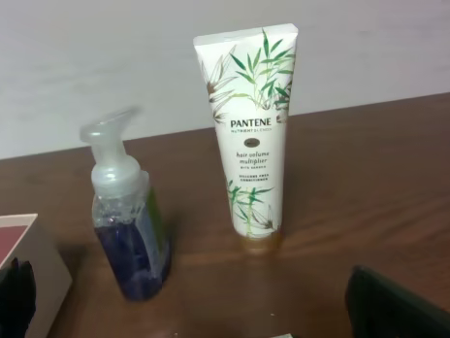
Relative to where the hand is now, is the Pantene tube at pixel 245,57 left or right? Reply in plain English.

The answer is right.

In the wrist camera, up or down from the end effector centerline, how far is the Pantene tube at pixel 245,57? No need to be exact. Reply in plain English.

A correction of 53 millimeters up.

What's the forward offset of the Pantene tube at pixel 245,57 from the fingertips along the tool axis? No need to be exact. Reply in plain English.

170 millimeters or so.

